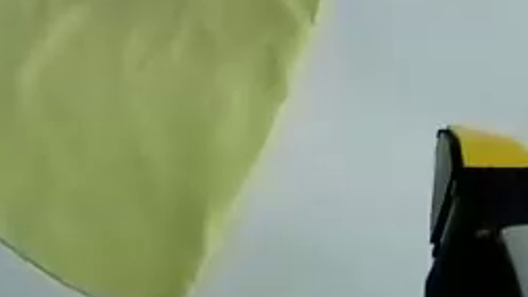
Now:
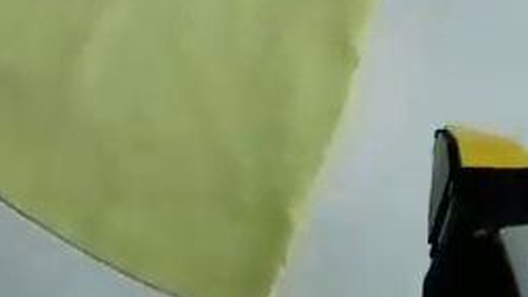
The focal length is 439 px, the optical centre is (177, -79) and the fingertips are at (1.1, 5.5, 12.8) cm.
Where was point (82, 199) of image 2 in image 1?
[16, 201]
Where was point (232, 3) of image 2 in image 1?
[170, 25]
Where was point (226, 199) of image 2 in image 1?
[147, 213]
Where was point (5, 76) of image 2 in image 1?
out of view
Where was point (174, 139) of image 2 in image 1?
[105, 152]
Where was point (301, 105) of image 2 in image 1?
[227, 131]
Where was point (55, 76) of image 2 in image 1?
[0, 81]
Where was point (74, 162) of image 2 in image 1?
[11, 165]
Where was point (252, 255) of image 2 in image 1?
[167, 269]
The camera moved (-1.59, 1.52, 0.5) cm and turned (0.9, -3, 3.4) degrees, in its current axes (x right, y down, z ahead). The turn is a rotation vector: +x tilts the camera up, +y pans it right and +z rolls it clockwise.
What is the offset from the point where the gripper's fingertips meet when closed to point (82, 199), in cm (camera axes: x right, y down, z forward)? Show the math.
Same point in image 1: (16, 201)
Lens distortion: too large to triangulate
Estimated depth ≈ 14.8 cm
Right of the camera ≈ -3.8 cm
Down from the camera ≈ 11.2 cm
Offset = (right, down, depth) - fingertips = (-3.8, 11.2, 14.8) - (1.1, 5.5, 12.8) = (-4.9, 5.7, 2.0) cm
If I closed now, would that point be between the fingertips? no
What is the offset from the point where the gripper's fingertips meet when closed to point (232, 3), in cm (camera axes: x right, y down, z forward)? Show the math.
Same point in image 1: (170, 25)
Lens distortion: small
With the camera's turn undone = (170, 25) rotated by (-0.9, 3, -3.4) degrees = (199, 32)
Parallax in x = 199 - 232 = -33 px
Pixels from centre = 199 - 177 = 22 px
Depth = (focal length × move right - pixels from centre × move ahead) / parallax = (439 × (-1.59) - 22 × 0.5) / (-33) = (-698.01 - 11) / (-33) = -709.01 / (-33) = 21.5 cm
Right of the camera = (x - centre x) × depth / focal length = (232 - 177) × 21.5 / 439 = 2.7 cm
Down from the camera = (y - centre y) × depth / focal length = (3 - (-79)) × 21.5 / 439 = 4.0 cm
Offset = (right, down, depth) - fingertips = (2.7, 4.0, 21.5) - (1.1, 5.5, 12.8) = (1.6, -1.5, 8.7) cm
If I closed now, would that point be between the fingertips? no
